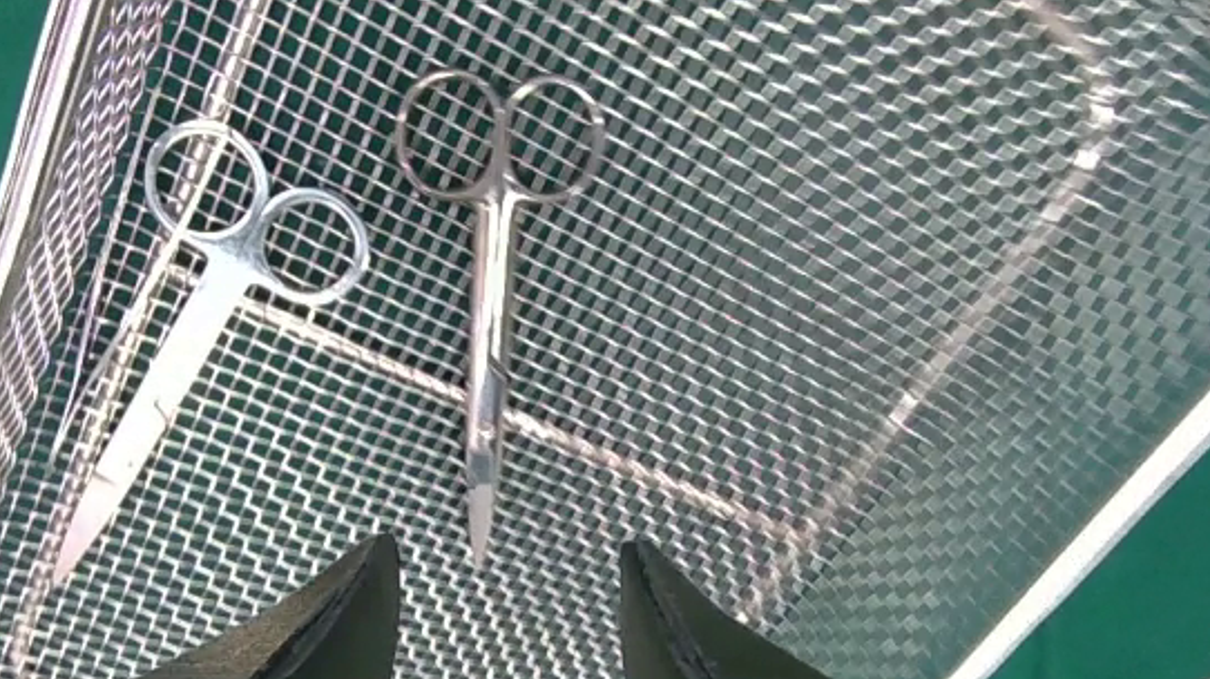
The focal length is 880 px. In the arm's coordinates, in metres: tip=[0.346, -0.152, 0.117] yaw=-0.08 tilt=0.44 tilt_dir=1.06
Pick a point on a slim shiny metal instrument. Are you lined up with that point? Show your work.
Slim shiny metal instrument: pixel (494, 193)
Going straight down, the gripper lands at: (457, 351)
Offset right in the image ≈ 0.010 m
Offset up in the image ≈ 0.041 m
Image right, in the arm's axes = (cos(yaw), sin(yaw)) = (cos(-0.08), sin(-0.08)) = (0.997, -0.080)
Image up, in the arm's axes = (-sin(yaw), cos(yaw)) = (0.080, 0.997)
Move = offset right · image right + offset up · image up = 0.010 · (0.997, -0.080) + 0.041 · (0.080, 0.997) = (0.013, 0.040) m
Goal = tip + move = (0.346, -0.152) + (0.013, 0.040) = (0.359, -0.112) m
Length of the move = √(0.013² + 0.040²) = 0.042 m
Lined up (within 0.02 m)? 0.042 ≥ 0.02, so no
